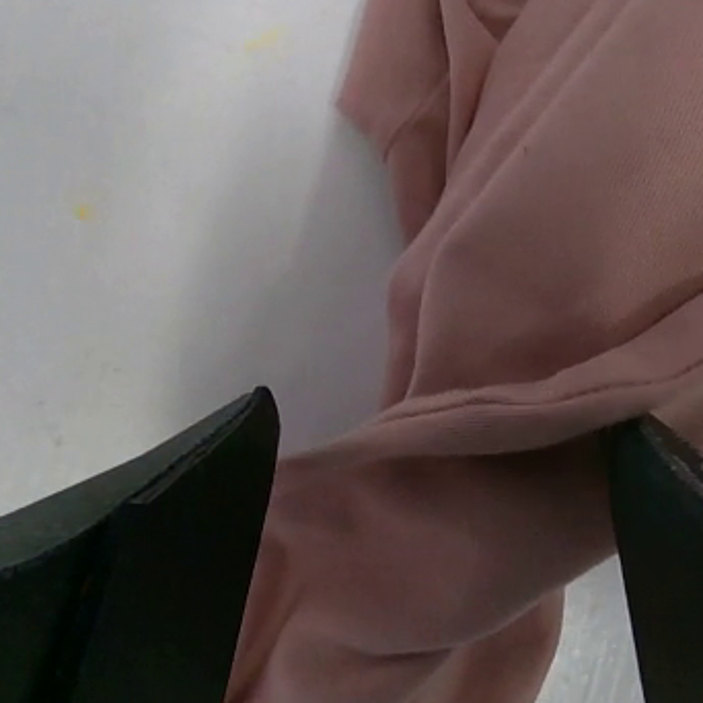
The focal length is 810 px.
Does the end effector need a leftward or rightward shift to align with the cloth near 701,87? Right.
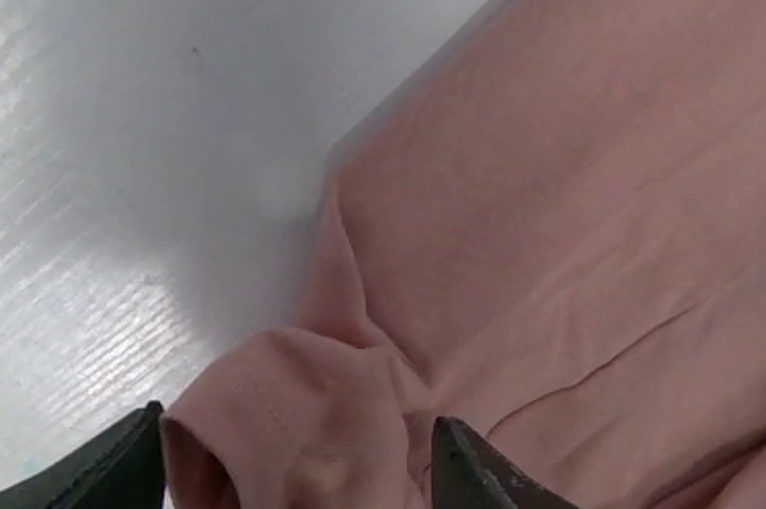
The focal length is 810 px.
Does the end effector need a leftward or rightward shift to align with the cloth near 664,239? Right.
